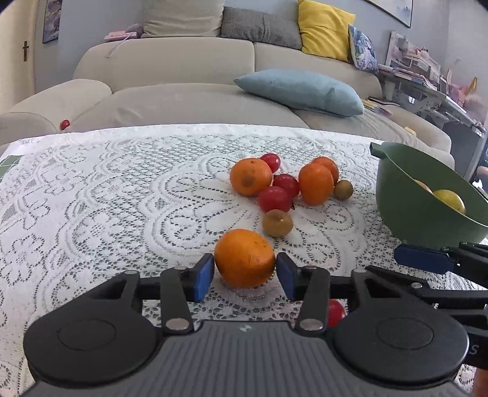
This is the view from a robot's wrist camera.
Relative to the camera, the small brown fruit at x=278, y=223 sits at a depth of 7.9in.
Relative to the camera, the lone orange at x=244, y=258 sits at a depth of 5.4in.
Relative to the camera, the green bowl at x=412, y=211 sits at a depth of 7.2in.
The width of the small brown fruit at x=278, y=223 is 1.1in.
The green bowl at x=412, y=211 lies at a distance from the lone orange at x=244, y=258 of about 6.9in.
